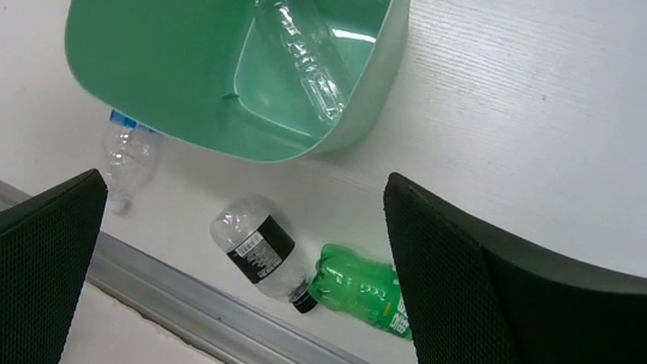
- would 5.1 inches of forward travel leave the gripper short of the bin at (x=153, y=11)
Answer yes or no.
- yes
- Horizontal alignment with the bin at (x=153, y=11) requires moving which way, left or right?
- Looks like left.
